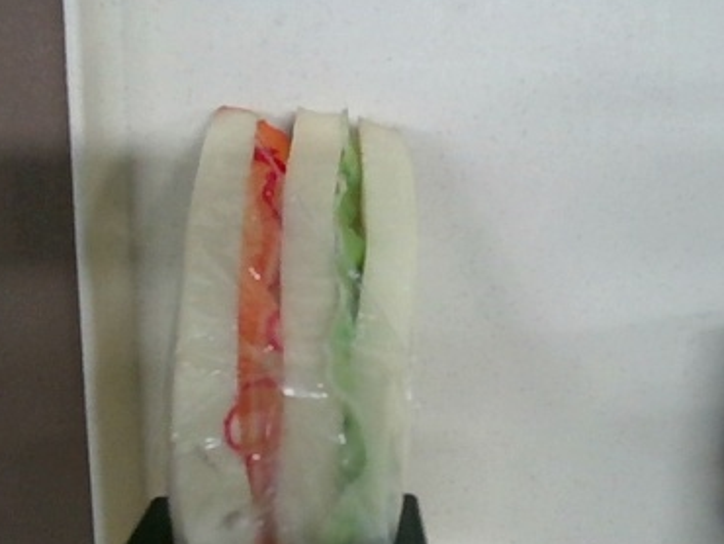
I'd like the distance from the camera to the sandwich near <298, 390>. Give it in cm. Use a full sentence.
Seen from the camera, the sandwich near <298, 390> lies at a depth of 12.8 centimeters.
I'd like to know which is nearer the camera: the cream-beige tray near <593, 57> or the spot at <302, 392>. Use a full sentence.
In this photo, of the cream-beige tray near <593, 57> and the spot at <302, 392>, the one closer to the camera is the spot at <302, 392>.
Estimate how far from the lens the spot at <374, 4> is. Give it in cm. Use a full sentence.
Measured from the camera, the spot at <374, 4> is 18.9 centimeters away.
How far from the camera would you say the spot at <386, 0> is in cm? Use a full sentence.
From where the picture was taken, the spot at <386, 0> is about 18.9 centimeters away.
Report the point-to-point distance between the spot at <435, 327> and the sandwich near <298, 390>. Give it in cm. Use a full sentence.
Measured point to point, the spot at <435, 327> and the sandwich near <298, 390> are 8.3 centimeters apart.
